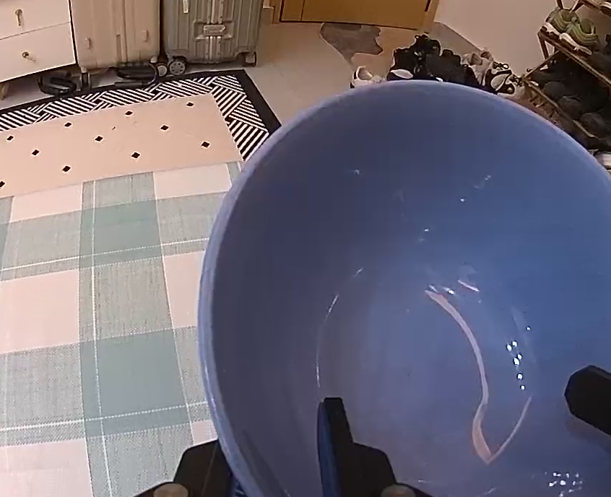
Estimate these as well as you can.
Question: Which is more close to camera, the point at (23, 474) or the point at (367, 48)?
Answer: point at (23, 474)

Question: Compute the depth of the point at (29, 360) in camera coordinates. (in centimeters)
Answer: 35.0

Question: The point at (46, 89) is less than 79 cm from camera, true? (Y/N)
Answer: N

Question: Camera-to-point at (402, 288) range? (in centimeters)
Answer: 19.4

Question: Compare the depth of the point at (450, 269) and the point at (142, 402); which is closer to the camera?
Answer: point at (450, 269)

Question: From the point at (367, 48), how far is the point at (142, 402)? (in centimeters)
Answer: 236.4

